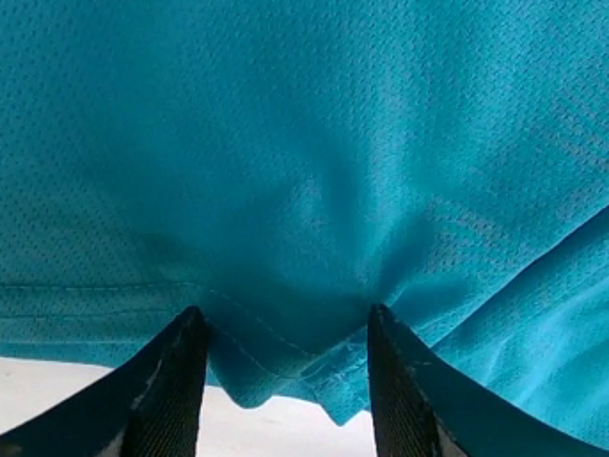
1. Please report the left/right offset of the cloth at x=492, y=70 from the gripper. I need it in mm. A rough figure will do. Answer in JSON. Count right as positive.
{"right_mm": 37}
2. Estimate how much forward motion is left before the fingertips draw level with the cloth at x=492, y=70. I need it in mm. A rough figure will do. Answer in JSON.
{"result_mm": 10}
